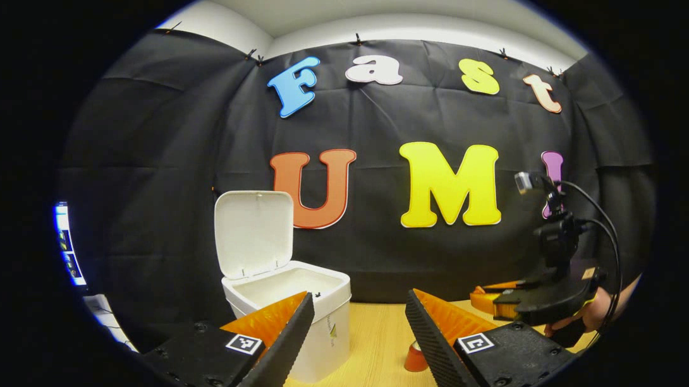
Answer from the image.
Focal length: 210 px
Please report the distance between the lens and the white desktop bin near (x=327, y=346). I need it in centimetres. roughly 28.3cm
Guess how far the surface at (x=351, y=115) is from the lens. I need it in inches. roughly 27.7in
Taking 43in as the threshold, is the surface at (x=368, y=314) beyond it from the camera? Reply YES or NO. NO
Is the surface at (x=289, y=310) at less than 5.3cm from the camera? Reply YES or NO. NO
